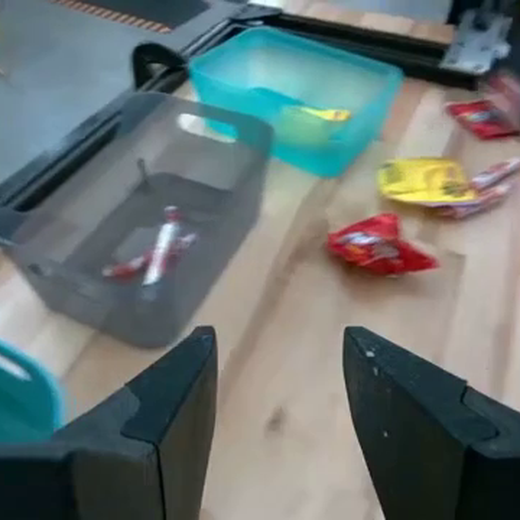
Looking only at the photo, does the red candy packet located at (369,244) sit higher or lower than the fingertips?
Higher.
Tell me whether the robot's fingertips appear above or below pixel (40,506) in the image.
Above.
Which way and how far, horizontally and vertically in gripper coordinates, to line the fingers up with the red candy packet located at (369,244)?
3.5 inches to the right, 2.1 inches down.
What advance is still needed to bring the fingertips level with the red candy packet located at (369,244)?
Approximately 9.8 inches.
